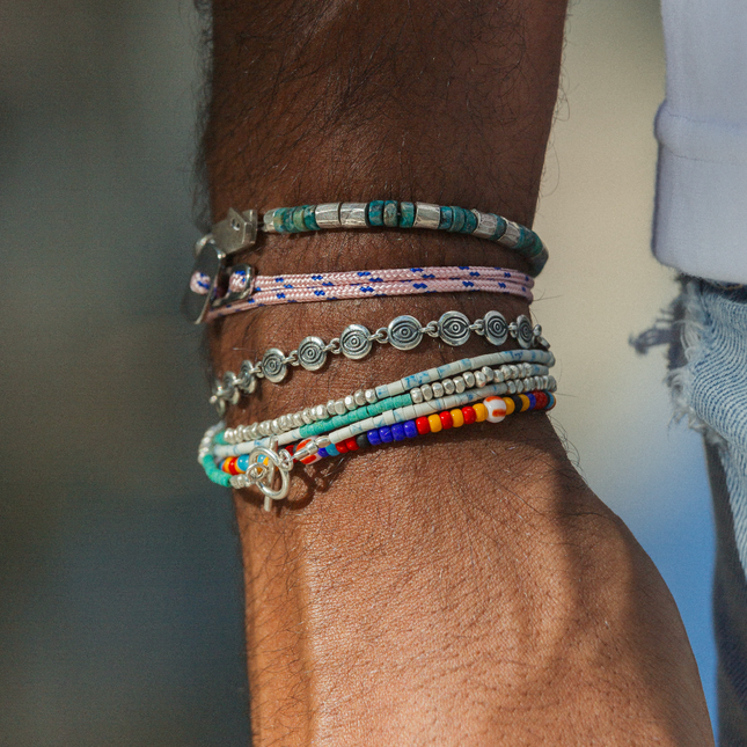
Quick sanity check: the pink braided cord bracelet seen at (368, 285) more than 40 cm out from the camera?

No

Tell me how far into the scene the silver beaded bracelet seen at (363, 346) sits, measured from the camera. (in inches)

It's 7.6 in away.

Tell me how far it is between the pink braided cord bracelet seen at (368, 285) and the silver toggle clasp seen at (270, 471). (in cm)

They're about 3.9 cm apart.

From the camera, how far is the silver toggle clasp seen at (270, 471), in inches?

Somewhere near 7.8 in.

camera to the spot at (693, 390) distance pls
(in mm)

I'd say 223 mm.

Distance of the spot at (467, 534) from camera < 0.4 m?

Yes

